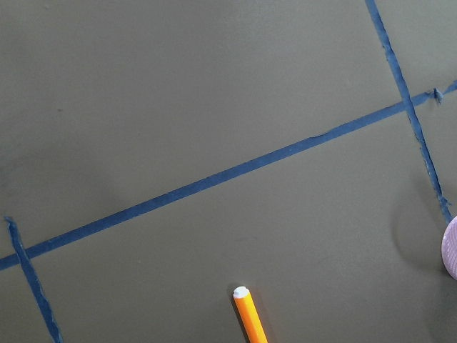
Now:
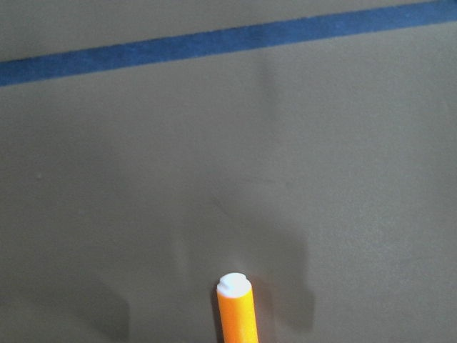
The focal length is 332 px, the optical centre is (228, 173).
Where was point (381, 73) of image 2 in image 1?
[285, 178]
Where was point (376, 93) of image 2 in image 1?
[285, 187]
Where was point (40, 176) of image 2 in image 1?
[139, 261]
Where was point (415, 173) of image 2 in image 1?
[312, 218]
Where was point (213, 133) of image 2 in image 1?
[215, 222]
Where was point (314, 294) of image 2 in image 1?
[280, 288]
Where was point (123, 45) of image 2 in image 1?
[167, 193]
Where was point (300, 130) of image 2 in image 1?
[255, 211]
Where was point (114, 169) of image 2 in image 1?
[173, 250]
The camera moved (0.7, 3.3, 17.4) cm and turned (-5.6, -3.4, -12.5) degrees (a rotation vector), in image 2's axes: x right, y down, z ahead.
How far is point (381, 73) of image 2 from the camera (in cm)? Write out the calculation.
In image 1: (285, 178)
Lens distortion: small
With the camera's turn undone = (285, 178) rotated by (5.6, 3.4, 12.5) degrees = (307, 160)
Parallax in y = 160 - 73 = 87 px
Pixels from centre = 160 - 173 = -13 px
Depth = (focal length * move down - pixels from centre * move ahead) / parallax = (332 * 3.3 - (-13) * 17.4) / 87 = (1095.6 - (-226.2)) / 87 = 1321.8 / 87 = 15.2 cm
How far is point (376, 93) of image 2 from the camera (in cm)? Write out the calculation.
In image 1: (285, 187)
Lens distortion: small
With the camera's turn undone = (285, 187) rotated by (5.6, 3.4, 12.5) degrees = (304, 169)
Parallax in y = 169 - 93 = 76 px
Pixels from centre = 169 - 173 = -4 px
Depth = (focal length * move down - pixels from centre * move ahead) / parallax = (332 * 3.3 - (-4) * 17.4) / 76 = (1095.6 - (-69.6)) / 76 = 1165.2 / 76 = 15.3 cm
